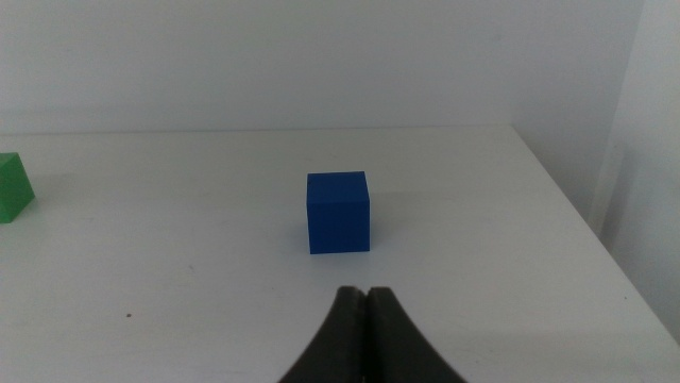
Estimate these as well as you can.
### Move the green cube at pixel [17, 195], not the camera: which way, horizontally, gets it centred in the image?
Right

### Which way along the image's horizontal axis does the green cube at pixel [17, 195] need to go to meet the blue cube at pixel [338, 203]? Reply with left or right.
Right

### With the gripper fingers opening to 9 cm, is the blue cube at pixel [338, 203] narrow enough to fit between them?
Yes

